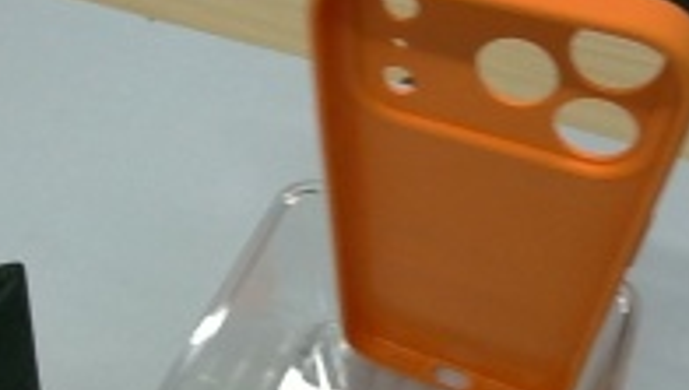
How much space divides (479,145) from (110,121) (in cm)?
21.8

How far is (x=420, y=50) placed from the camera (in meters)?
0.162

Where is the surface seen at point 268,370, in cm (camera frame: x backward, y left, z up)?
(-25.4, 2.5, -5.9)

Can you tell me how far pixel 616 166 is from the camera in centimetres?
16.2

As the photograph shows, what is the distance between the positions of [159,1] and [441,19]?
311 mm

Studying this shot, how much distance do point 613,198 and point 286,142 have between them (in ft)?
0.603

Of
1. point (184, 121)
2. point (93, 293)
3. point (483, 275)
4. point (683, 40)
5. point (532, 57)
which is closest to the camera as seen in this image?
point (683, 40)

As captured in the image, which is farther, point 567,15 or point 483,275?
point 483,275

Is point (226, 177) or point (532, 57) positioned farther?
point (532, 57)

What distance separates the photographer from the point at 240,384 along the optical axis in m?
0.240

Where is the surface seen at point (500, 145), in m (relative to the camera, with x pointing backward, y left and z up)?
(-0.171, -0.035, 0.011)

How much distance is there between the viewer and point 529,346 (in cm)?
22.2

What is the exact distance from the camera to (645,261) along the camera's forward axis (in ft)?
0.926

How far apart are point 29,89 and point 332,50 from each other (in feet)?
0.799

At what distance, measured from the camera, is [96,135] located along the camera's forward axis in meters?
0.338

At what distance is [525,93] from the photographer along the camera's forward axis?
0.348 m

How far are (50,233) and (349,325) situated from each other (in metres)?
0.134

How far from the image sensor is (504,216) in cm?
18.6

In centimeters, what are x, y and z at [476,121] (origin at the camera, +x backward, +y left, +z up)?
(-17.1, -2.9, 1.6)

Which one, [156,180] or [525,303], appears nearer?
[525,303]

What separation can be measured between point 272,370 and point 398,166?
3.99 inches

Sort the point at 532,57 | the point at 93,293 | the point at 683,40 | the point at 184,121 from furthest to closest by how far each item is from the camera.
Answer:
the point at 532,57 > the point at 184,121 > the point at 93,293 > the point at 683,40

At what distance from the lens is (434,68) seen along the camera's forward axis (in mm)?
165
